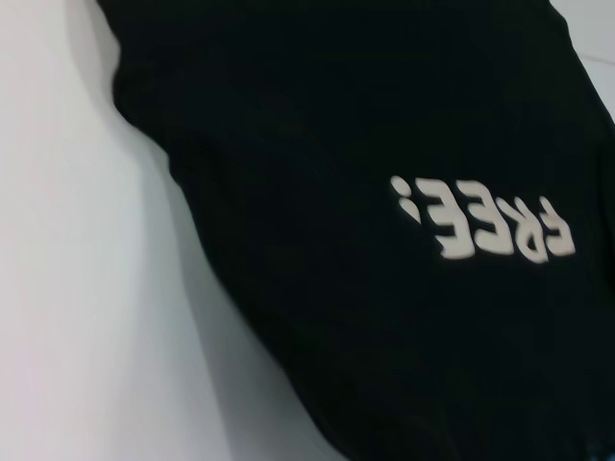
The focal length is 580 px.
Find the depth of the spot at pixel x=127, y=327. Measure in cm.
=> 22.4 cm
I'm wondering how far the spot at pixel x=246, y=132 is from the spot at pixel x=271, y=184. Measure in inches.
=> 1.2 in
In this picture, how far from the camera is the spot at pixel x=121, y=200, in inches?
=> 9.8 in
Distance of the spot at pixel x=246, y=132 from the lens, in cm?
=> 29.1 cm
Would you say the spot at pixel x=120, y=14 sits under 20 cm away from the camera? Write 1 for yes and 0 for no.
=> 0
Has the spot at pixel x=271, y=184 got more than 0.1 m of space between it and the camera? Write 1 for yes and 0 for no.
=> 1
